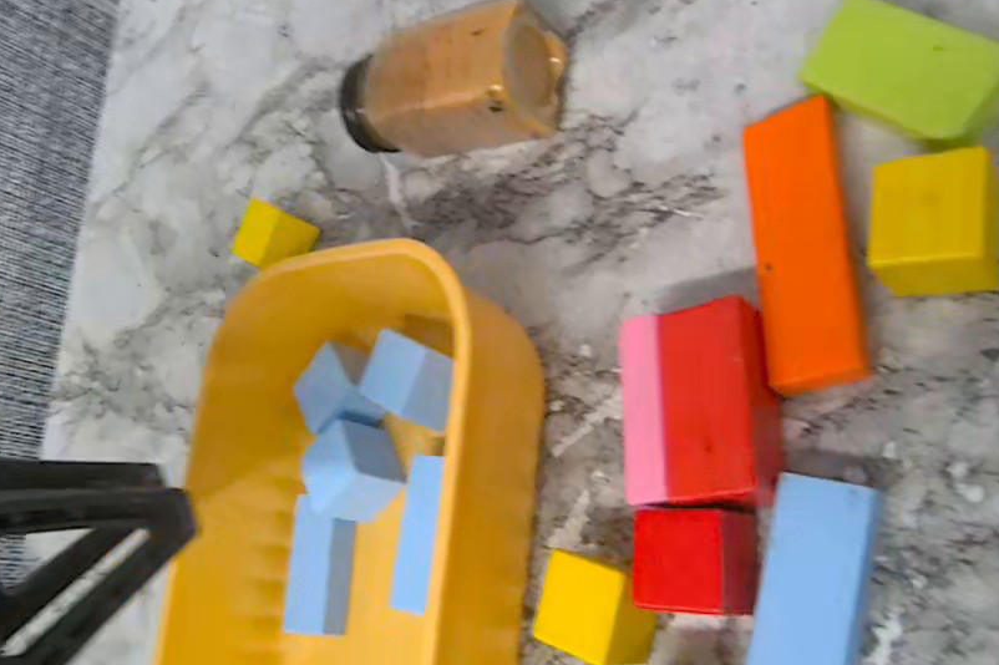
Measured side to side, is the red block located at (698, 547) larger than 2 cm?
Yep.
